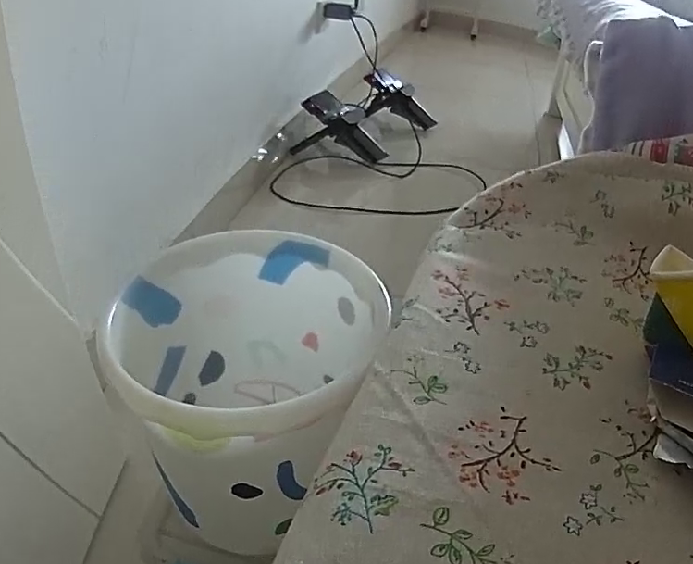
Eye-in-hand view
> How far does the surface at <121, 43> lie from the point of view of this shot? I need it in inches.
24.5 in
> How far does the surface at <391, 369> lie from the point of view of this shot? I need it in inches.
11.6 in
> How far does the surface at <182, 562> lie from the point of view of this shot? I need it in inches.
15.1 in
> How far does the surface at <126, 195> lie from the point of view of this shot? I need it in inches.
27.6 in
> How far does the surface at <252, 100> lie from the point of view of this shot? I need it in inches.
41.2 in
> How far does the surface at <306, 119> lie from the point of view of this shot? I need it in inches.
53.5 in
